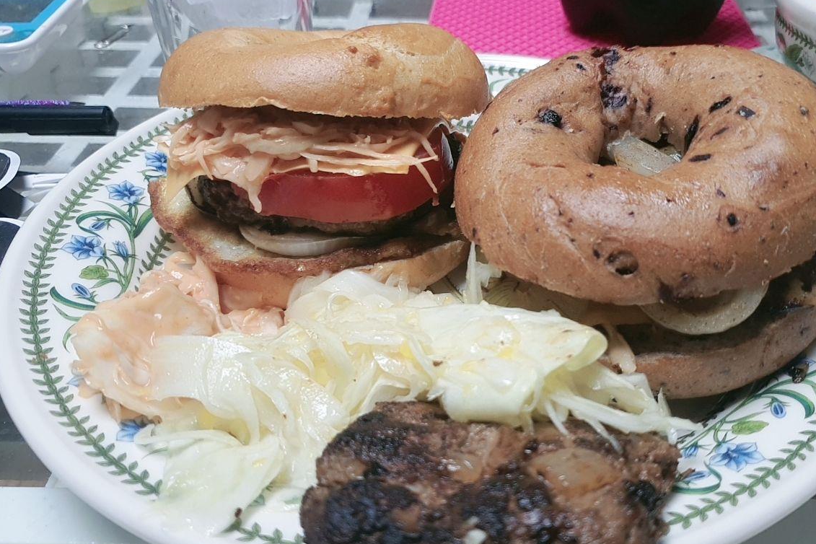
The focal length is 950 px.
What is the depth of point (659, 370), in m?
0.25
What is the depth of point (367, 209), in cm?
30.1
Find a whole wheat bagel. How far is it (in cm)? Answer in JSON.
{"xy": [677, 211], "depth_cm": 23.6}
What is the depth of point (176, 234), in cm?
31.7
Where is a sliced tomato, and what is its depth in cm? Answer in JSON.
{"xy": [356, 190], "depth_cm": 29.7}
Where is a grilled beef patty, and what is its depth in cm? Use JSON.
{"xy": [485, 509], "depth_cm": 20.5}
